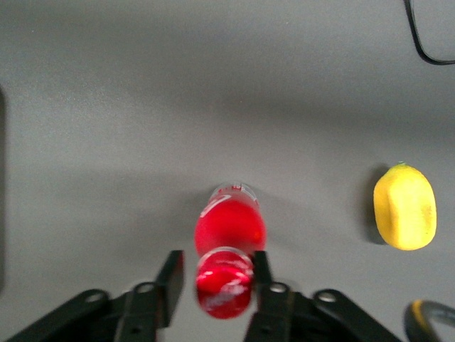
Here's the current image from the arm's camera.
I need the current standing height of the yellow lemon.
Approx. 4.4 cm.
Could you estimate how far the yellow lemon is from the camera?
Approx. 25.5 cm.
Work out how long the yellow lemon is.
Approx. 8.4 cm.
